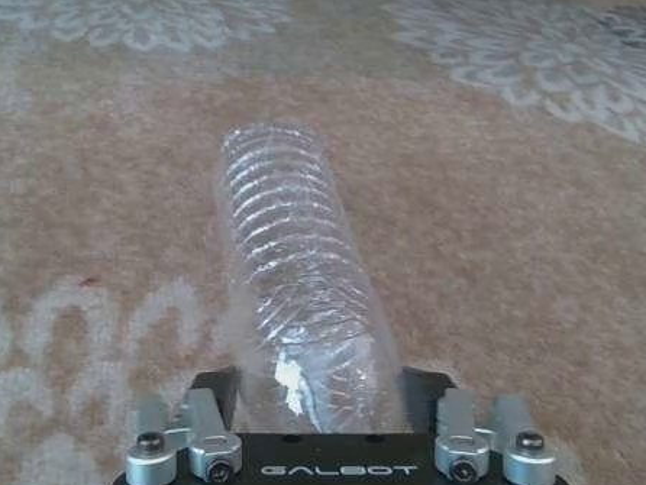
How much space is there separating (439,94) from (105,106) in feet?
0.927

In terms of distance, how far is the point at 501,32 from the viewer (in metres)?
0.681

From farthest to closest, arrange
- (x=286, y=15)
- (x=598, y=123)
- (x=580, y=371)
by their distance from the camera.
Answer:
(x=286, y=15)
(x=598, y=123)
(x=580, y=371)

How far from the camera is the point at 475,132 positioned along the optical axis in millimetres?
464

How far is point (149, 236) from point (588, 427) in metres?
0.233

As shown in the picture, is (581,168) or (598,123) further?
(598,123)

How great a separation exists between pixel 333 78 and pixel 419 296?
0.869ft

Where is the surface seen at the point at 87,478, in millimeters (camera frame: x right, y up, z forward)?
(-85, -85, 197)

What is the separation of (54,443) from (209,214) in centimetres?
15.5

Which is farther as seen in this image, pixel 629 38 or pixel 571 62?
pixel 629 38

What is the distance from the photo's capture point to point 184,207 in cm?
32.5

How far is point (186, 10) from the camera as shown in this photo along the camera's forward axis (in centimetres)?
56.8

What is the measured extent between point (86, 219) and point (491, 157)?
0.294 meters

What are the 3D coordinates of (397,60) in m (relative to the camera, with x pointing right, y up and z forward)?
(0.072, 0.177, 0.558)

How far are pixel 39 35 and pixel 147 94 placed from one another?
0.446 feet

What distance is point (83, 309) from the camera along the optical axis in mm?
256

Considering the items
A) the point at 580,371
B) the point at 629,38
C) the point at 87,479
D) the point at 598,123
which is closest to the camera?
the point at 87,479

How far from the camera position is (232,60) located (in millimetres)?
495

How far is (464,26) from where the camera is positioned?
2.209 feet

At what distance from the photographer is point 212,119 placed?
1.346ft

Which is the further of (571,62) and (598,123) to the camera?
(571,62)

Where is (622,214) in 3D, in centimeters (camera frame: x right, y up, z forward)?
(20.6, 1.9, 40.3)

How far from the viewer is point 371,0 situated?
0.692 meters
